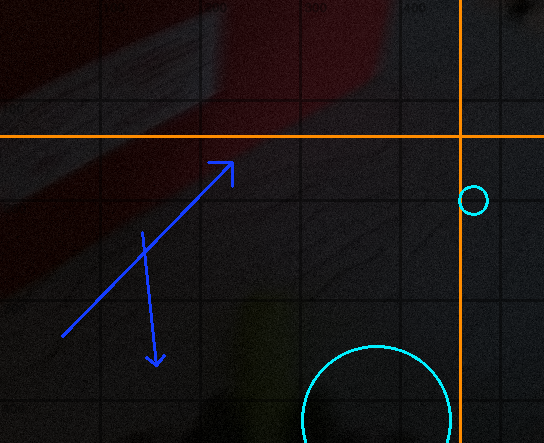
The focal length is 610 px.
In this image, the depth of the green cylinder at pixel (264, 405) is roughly 14.8cm.
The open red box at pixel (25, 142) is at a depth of 15.6cm.
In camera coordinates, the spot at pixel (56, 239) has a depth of 19.2cm.
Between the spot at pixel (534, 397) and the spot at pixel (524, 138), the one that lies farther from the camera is the spot at pixel (524, 138).
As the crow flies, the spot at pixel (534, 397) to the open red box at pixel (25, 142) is 16.9cm.
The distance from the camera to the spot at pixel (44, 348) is 18.0cm.
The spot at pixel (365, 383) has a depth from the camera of 17.8cm.
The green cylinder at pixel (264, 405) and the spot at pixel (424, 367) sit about 6.0cm from each other.
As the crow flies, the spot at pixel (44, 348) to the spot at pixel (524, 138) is 21.6cm.
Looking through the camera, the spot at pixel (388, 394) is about 17.6cm away.
